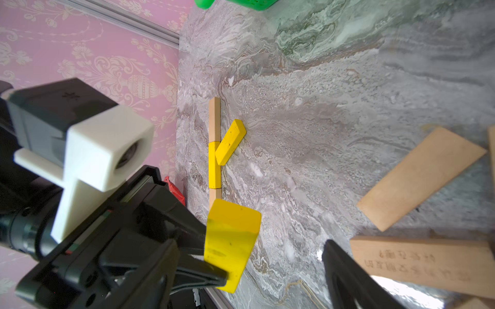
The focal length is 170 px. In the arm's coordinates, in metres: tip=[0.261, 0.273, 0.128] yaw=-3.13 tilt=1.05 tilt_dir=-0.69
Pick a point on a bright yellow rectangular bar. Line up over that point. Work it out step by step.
Bright yellow rectangular bar: at (234, 221)
Where the gripper would land: (255, 248)
Gap right in the picture ≈ -0.006 m
Gap up in the picture ≈ 0.014 m
Picture right, in the arm's axes = (cos(yaw), sin(yaw)) = (cos(-3.13), sin(-3.13)) = (-1.000, -0.012)
Picture up, in the arm's axes = (-sin(yaw), cos(yaw)) = (0.012, -1.000)
Move = gap right · picture right + gap up · picture up = -0.006 · (-1.000, -0.012) + 0.014 · (0.012, -1.000) = (0.006, -0.014) m
Goal = tip + move = (0.261, 0.273) + (0.006, -0.014) = (0.267, 0.259) m
Length of the move = √(0.006² + (-0.014)²) = 0.015 m
Lined up to begin with (within 0.02 m)? 0.015 < 0.02, so yes
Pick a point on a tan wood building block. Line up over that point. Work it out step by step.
Tan wood building block: at (444, 153)
Where the gripper would land: (255, 248)
Gap right in the picture ≈ 0.067 m
Gap up in the picture ≈ 0.051 m
Picture right, in the arm's axes = (cos(yaw), sin(yaw)) = (cos(-3.13), sin(-3.13)) = (-1.000, -0.012)
Picture up, in the arm's axes = (-sin(yaw), cos(yaw)) = (0.012, -1.000)
Move = gap right · picture right + gap up · picture up = 0.067 · (-1.000, -0.012) + 0.051 · (0.012, -1.000) = (-0.066, -0.052) m
Goal = tip + move = (0.261, 0.273) + (-0.066, -0.052) = (0.195, 0.221) m
Length of the move = √((-0.066)² + (-0.052)²) = 0.084 m
Lined up to begin with (within 0.02 m)? 0.084 ≥ 0.02, so no
